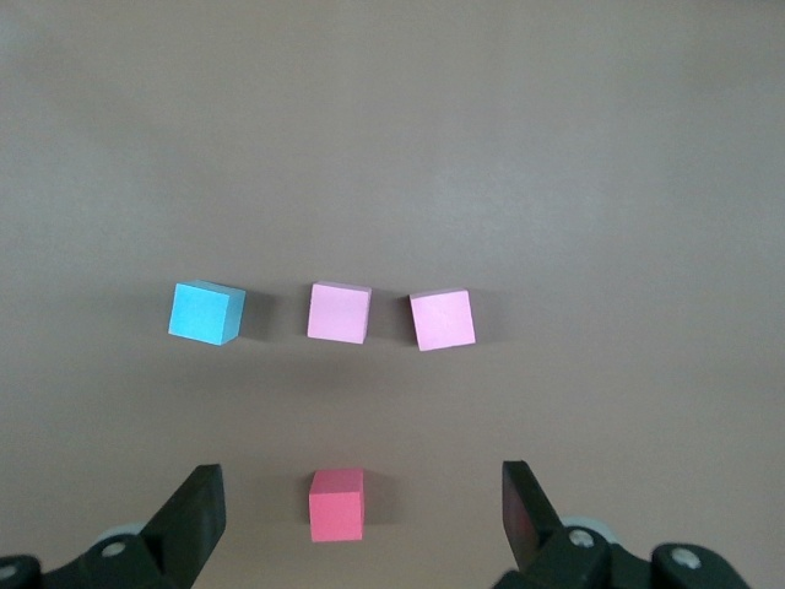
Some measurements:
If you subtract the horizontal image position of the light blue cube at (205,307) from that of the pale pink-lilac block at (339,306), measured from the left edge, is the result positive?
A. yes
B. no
A. yes
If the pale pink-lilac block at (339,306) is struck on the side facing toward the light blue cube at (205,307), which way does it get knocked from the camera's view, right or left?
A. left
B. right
B. right
